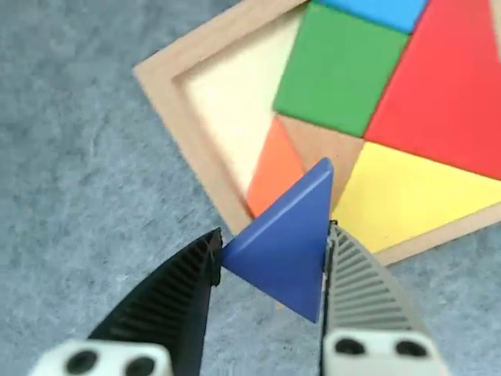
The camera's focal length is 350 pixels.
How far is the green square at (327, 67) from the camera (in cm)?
11.9
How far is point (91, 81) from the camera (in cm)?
13.5
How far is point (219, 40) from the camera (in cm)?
12.1
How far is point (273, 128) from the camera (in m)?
0.132
